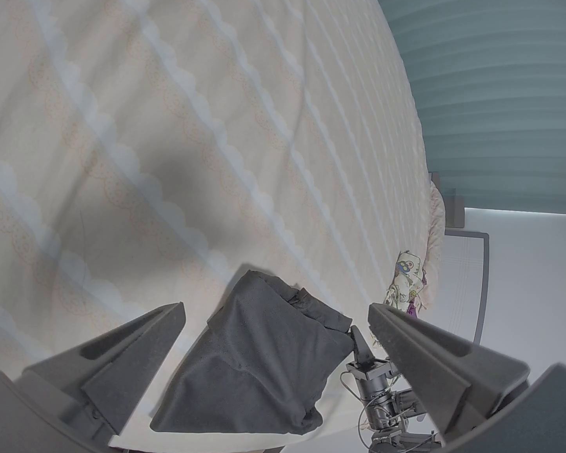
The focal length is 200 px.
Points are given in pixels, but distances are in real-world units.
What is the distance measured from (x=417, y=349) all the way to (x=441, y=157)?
1.778 metres

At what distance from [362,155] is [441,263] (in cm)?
138.3

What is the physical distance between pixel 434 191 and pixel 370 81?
113.2cm

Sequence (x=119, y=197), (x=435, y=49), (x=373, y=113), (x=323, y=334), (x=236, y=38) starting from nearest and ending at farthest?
(x=119, y=197) → (x=236, y=38) → (x=323, y=334) → (x=373, y=113) → (x=435, y=49)

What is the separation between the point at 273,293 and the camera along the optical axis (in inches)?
8.00

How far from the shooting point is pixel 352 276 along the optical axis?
38.0 cm

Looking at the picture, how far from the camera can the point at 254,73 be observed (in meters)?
0.178

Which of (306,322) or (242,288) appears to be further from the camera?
(306,322)

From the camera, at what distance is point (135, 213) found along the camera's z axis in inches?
4.91

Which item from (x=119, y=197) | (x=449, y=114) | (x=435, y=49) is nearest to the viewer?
(x=119, y=197)

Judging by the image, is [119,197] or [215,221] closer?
[119,197]

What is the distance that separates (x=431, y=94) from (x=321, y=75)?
4.271ft

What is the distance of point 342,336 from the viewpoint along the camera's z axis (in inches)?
12.62

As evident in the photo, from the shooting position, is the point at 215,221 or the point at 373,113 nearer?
the point at 215,221

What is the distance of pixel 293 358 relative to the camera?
239mm

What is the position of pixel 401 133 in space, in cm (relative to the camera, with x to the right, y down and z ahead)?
(41.8, -31.8, 60.8)

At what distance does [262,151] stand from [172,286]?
0.498 ft

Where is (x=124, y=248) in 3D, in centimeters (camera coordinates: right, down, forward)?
(-11.2, 1.8, 12.1)

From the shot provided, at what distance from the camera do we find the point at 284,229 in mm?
235

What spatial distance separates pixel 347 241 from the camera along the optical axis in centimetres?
34.9

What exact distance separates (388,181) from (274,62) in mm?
421

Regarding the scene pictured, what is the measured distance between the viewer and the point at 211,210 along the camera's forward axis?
0.169m

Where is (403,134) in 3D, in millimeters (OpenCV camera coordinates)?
(436, -321, 624)
